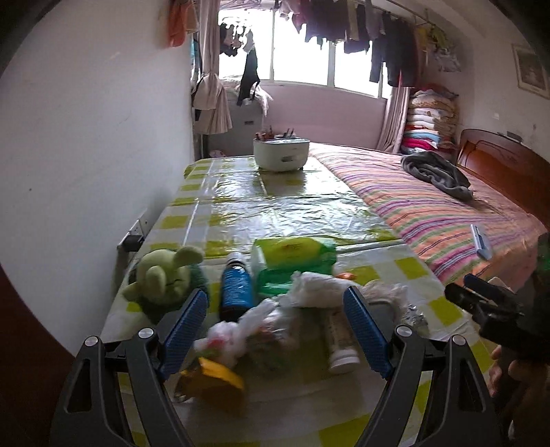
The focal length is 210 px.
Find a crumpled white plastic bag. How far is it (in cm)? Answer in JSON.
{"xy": [230, 335], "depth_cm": 17.5}
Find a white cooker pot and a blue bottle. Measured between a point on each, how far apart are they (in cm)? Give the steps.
White cooker pot: pixel (281, 153), depth ≈ 69.4 cm
Blue bottle: pixel (235, 291), depth ≈ 23.2 cm
Difference in the image plane ≈ 34.8 cm
Depth difference = 69.4 − 23.2 = 46.2 cm
Total distance = √(difference in the image plane² + depth difference²) = √(34.8² + 46.2²) = 57.8 cm
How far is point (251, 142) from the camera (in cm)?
195.1
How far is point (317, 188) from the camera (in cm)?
63.2
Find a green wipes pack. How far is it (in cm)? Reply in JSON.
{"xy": [292, 256], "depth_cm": 30.1}
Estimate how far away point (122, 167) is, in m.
0.533
